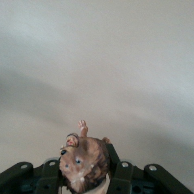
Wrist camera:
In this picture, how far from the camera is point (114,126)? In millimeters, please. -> About 353 millimeters.
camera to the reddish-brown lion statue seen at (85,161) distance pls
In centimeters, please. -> The depth is 9.7 centimeters.
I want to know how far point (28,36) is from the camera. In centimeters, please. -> The depth is 32.7 centimeters.
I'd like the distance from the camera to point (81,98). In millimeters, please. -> About 346 millimeters.
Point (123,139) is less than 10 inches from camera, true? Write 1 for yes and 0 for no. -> 0
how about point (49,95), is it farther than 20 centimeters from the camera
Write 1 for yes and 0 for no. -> 1
